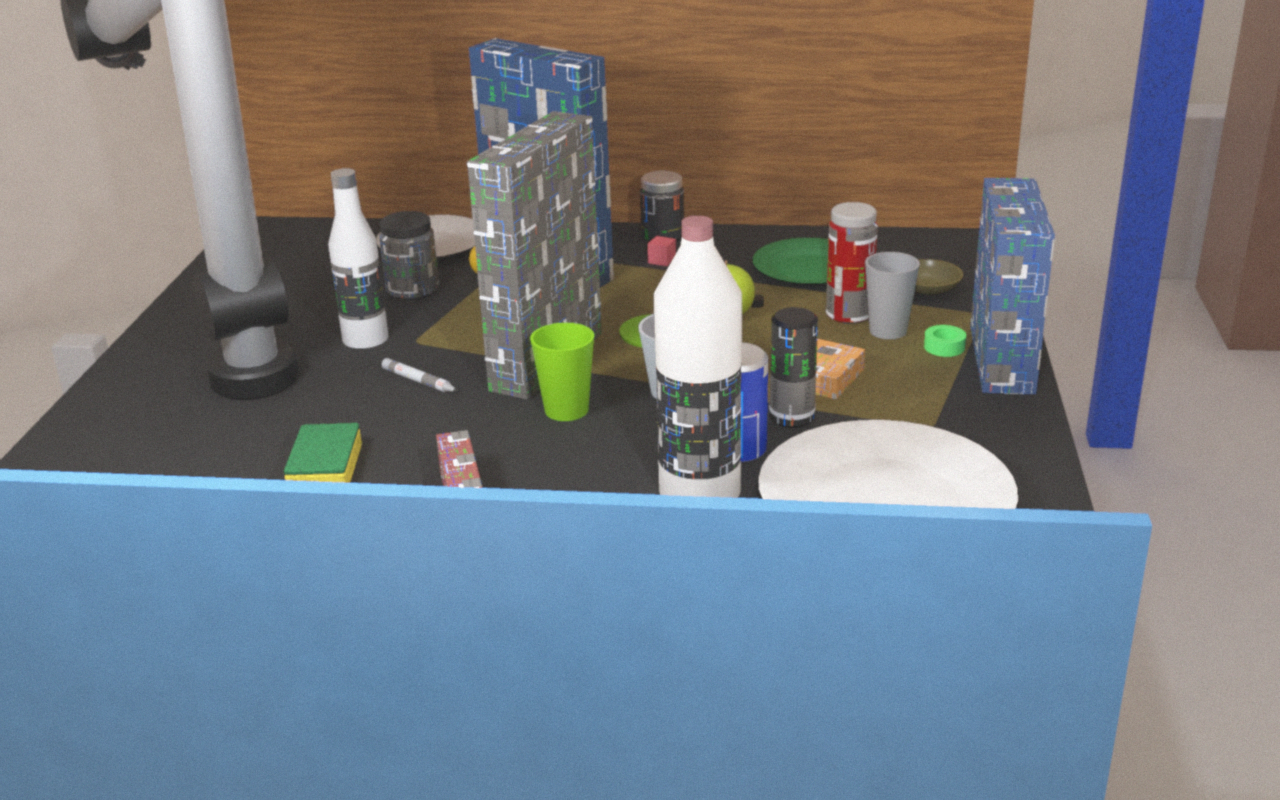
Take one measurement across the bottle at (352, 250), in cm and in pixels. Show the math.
Real size ≈ 23.7 cm
Endpoints: (341, 169), (367, 347)
Apparent size = sqrt((367 - 341)^2 + (347 - 169)^2) = 180 px
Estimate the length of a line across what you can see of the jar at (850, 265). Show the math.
Real size ≈ 15.9 cm
Endpoints: (848, 323), (854, 202)
Apparent size = sqrt((854 - 848)^2 + (323 - 202)^2) = 121 px
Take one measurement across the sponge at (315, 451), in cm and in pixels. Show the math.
Real size ≈ 7.4 cm
Endpoints: (292, 450), (358, 453)
Apparent size = sqrt((358 - 292)^2 + (453 - 450)^2) = 66 px
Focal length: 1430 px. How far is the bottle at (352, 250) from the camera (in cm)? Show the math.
Depth = focal length * real size / apparent size = 1430 * 23.7 / 180 = 188.3 cm
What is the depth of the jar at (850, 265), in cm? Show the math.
Depth = focal length * real size / apparent size = 1430 * 15.9 / 121 = 187.9 cm
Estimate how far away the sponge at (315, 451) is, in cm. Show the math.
Depth = focal length * real size / apparent size = 1430 * 7.4 / 66 = 160.3 cm
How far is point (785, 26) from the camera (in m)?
2.142
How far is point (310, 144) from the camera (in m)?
2.324
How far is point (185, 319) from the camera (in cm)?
196.4
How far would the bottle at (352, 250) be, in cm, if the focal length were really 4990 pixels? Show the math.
Depth = focal length * real size / apparent size = 4990 * 23.7 / 180 = 657.0 cm
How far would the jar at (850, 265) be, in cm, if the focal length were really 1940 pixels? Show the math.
Depth = focal length * real size / apparent size = 1940 * 15.9 / 121 = 254.9 cm
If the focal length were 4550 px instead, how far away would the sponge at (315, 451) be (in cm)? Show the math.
Depth = focal length * real size / apparent size = 4550 * 7.4 / 66 = 510.2 cm
